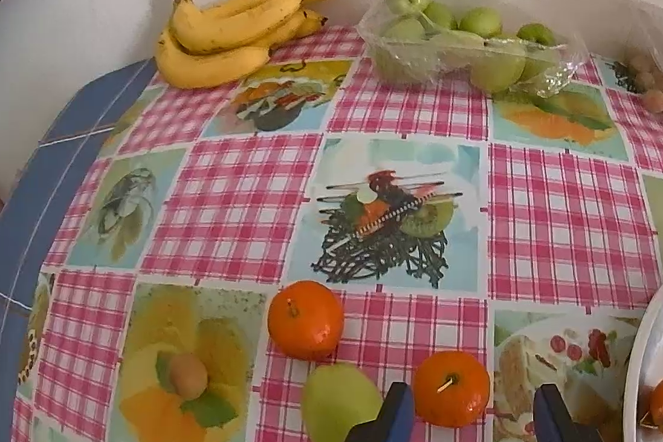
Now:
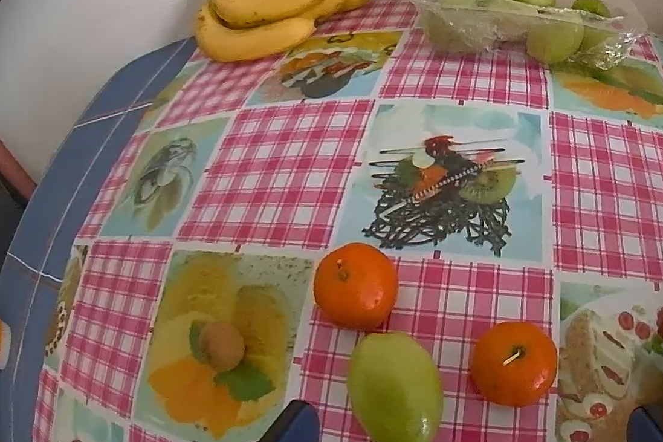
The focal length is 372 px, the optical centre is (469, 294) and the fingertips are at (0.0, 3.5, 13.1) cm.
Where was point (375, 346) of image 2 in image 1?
[324, 377]
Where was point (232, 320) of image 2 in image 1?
[194, 351]
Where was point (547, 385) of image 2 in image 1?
[481, 407]
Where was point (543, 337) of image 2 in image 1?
[476, 363]
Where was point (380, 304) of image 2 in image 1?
[327, 337]
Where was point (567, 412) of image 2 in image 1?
[504, 431]
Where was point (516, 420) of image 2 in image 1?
[456, 439]
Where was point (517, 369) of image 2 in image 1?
[451, 394]
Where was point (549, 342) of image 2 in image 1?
[481, 368]
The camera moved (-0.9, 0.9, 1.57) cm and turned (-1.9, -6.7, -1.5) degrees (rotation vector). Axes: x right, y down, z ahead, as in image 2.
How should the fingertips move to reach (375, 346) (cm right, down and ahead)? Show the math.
In image 1: (324, 377)
Lens distortion: too large to triangulate
Depth by eye ≈ 13.9 cm
Right of the camera = (x − centre x) × depth / focal length = (375 − 469) × 13.9 / 372 = -3.5 cm
Down from the camera = (y − centre y) × depth / focal length = (346 − 294) × 13.9 / 372 = 1.9 cm
From the fingertips = (right, down, depth) − fingertips = (-3.5, 1.9, 13.9) − (0.0, 3.5, 13.1) = (-3.5, -1.6, 0.8) cm
Between the fingers? maybe
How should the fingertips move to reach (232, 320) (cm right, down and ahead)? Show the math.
In image 1: (194, 351)
Lens distortion: too large to triangulate
Depth by eye ≈ 17.4 cm
Right of the camera ≈ -13.1 cm
Down from the camera ≈ 1.4 cm
From the fingertips = (right, down, depth) − fingertips = (-13.1, 1.4, 17.4) − (0.0, 3.5, 13.1) = (-13.1, -2.1, 4.3) cm
Between the fingers? no
